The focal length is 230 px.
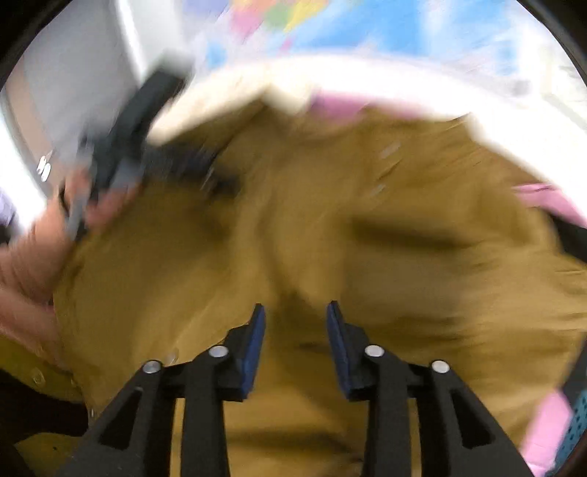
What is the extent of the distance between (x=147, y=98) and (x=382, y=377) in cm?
28.2

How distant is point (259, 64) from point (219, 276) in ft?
1.74

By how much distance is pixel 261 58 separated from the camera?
40.5cm

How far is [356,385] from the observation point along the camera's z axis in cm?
6.4

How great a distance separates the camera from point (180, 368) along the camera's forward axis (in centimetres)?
7.1

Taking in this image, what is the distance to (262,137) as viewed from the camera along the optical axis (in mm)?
289

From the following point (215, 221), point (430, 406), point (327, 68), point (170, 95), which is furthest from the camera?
point (327, 68)

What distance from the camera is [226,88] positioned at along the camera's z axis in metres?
0.40

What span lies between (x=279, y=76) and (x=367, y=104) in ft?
0.62

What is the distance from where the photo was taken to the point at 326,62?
0.34 meters

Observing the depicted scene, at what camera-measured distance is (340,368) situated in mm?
78

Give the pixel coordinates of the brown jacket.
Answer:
(367, 239)

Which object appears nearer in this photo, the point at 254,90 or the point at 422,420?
the point at 422,420

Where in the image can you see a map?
(367, 26)

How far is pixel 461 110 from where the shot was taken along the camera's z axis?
0.24m

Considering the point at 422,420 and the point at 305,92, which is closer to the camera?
the point at 422,420

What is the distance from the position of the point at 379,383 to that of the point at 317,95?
498mm

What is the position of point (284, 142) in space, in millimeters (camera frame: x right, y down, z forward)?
(-11, -144, 280)

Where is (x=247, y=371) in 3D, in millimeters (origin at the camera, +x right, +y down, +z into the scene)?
(-17, 44, 73)
